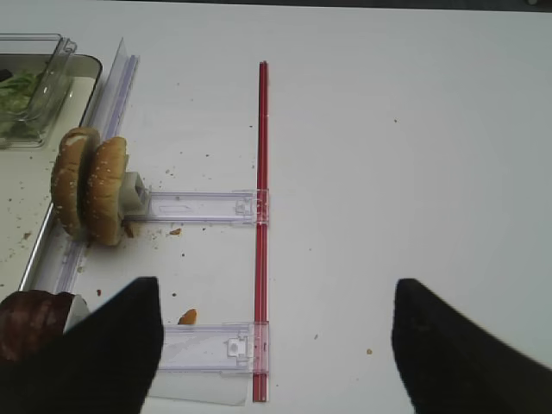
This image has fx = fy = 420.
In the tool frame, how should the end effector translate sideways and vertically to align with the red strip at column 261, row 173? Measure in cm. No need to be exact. 1 to the left, then 6 down
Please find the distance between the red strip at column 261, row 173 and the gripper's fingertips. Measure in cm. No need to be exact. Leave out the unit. 30
